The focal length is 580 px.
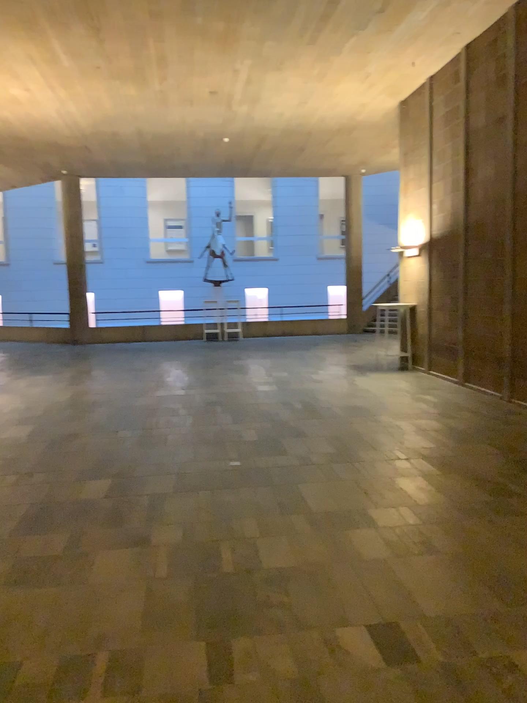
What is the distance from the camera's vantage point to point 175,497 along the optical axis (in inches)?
168

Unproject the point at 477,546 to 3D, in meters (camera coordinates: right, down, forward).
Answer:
(1.26, 1.18, 3.39)

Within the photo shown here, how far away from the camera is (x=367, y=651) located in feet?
8.09

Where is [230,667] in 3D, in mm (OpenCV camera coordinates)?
(-130, 1320, 2377)

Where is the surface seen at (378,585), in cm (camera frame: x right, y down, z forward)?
(60, 123, 298)

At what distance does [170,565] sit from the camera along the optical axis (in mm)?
3225

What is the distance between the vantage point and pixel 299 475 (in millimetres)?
4703

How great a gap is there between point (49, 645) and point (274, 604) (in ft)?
3.38

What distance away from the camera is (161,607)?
9.24 ft

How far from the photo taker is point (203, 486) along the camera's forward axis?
14.7 feet

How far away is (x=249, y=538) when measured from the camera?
3566 mm

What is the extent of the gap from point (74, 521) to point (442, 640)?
2425mm

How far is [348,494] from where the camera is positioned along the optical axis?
4266 millimetres

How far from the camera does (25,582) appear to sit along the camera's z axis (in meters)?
3.09

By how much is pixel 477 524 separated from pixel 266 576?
149cm
